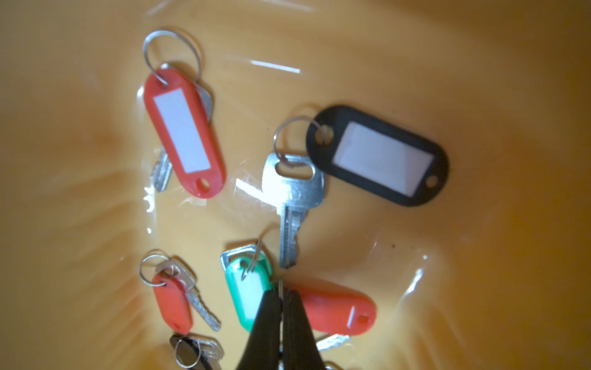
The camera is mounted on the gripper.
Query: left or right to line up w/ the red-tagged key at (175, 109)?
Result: Left
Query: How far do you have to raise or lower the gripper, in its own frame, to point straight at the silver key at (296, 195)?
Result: Up: 1.8in
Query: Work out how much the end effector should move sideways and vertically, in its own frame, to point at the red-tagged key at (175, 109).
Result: Left: 1.7in; up: 3.0in
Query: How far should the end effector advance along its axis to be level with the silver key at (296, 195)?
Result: Around 0.5in
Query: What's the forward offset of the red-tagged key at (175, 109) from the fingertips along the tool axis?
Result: Around 0.9in
